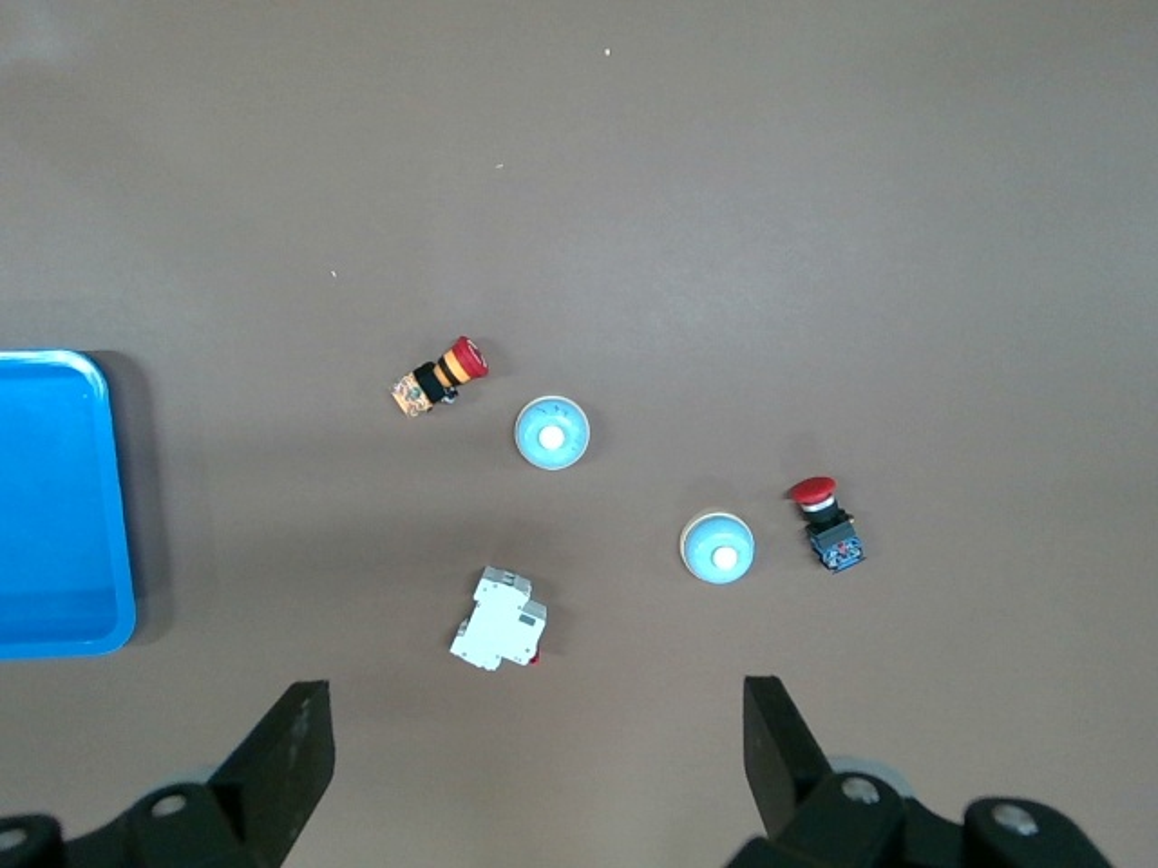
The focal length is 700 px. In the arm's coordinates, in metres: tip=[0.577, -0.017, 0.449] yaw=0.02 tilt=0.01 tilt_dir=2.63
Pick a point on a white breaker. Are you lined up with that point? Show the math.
White breaker: at (502, 621)
Where the gripper would land: (569, 452)
Error right in the image ≈ -0.060 m
Error up in the image ≈ -0.144 m
Image right, in the arm's axes = (cos(yaw), sin(yaw)) = (cos(0.02), sin(0.02)) = (1.000, 0.020)
Image up, in the arm's axes = (-sin(yaw), cos(yaw)) = (-0.020, 1.000)
Move = error right × image right + error up × image up = -0.060 × (1.000, 0.020) + (-0.144) × (-0.020, 1.000) = (-0.057, -0.145) m
Target = tip + move = (0.577, -0.017) + (-0.057, -0.145) = (0.520, -0.162) m
Length of the move = √((-0.057)² + (-0.145)²) = 0.156 m
Lined up (within 0.02 m)? 0.156 ≥ 0.02, so no
